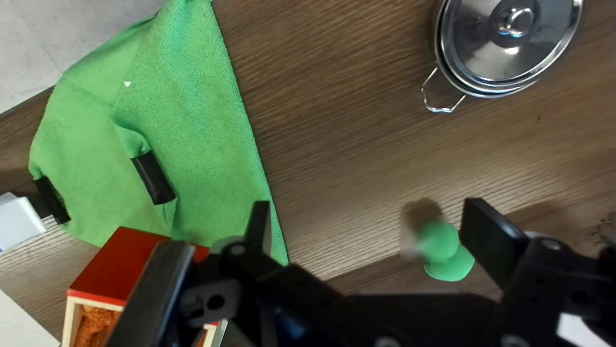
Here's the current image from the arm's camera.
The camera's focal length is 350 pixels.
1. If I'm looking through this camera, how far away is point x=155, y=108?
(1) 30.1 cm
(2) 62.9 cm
1
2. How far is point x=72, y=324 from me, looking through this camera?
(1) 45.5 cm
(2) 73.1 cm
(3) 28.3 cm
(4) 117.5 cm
3
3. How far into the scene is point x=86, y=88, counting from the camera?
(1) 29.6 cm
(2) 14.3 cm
1
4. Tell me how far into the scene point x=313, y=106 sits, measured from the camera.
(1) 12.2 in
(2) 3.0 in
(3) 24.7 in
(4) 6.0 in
1
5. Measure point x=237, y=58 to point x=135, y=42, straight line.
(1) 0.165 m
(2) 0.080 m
2
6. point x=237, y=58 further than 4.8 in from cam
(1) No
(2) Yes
2
